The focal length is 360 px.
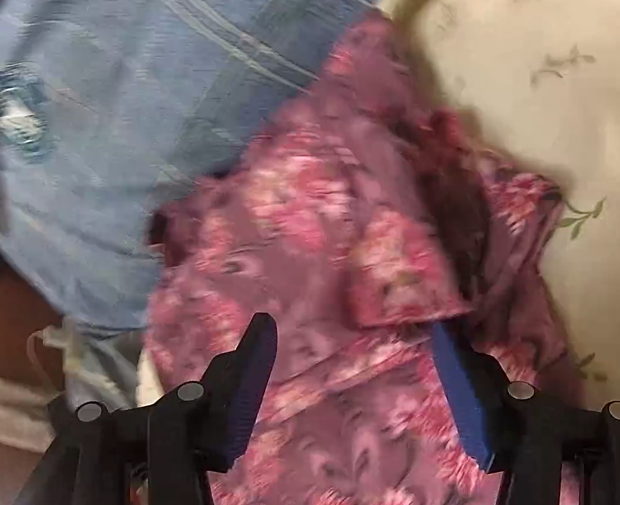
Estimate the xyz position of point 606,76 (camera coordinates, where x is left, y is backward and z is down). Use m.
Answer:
(-0.091, -0.075, -0.054)

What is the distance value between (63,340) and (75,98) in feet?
1.990

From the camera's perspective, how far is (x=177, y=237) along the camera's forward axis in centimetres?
31.8

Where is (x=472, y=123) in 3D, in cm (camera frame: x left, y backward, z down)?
(-6.1, -12.0, -4.8)

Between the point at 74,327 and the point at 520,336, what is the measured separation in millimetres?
809

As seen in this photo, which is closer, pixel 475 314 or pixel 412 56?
pixel 475 314

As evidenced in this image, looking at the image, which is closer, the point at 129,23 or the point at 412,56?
the point at 412,56

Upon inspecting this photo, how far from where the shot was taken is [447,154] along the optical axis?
0.119 m

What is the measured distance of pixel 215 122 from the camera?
0.905 ft

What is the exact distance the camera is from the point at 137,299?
0.522m

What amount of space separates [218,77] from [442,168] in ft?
0.658

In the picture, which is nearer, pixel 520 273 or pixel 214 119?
pixel 520 273

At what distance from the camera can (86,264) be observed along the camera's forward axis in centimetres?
49.0

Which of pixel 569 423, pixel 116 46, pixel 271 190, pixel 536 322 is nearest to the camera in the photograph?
pixel 569 423

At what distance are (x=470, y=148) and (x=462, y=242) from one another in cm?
3.4

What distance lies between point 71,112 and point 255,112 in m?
0.216

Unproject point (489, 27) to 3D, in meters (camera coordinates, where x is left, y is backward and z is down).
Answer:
(-0.074, -0.117, -0.094)

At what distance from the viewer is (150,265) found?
0.446 metres

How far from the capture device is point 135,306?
0.541 metres

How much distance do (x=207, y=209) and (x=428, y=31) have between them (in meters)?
0.213

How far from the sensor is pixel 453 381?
87 millimetres

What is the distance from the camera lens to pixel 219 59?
0.235 m

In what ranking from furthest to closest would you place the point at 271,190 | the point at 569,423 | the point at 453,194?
1. the point at 271,190
2. the point at 453,194
3. the point at 569,423
